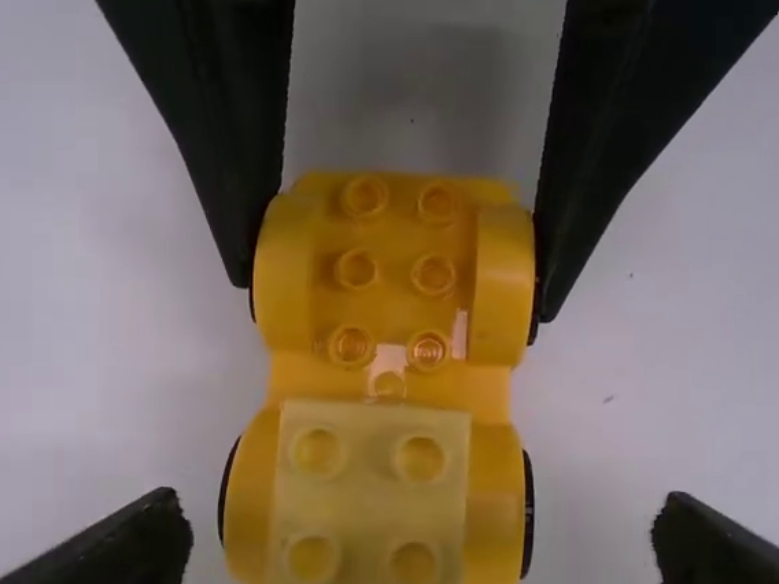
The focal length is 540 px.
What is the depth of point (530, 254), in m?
0.10
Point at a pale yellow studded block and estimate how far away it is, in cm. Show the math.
Pixel: (372, 476)
Endpoints: (271, 523), (462, 535)
Size in pixels = sqrt((462 - 271)^2 + (535 - 523)^2) = 191 px
Physical size ≈ 3.2 cm
Depth = focal length * physical size / size in pixels = 540 * 3.2 / 191 = 9.0 cm
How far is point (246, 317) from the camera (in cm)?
13.5
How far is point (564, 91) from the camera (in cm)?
9.6
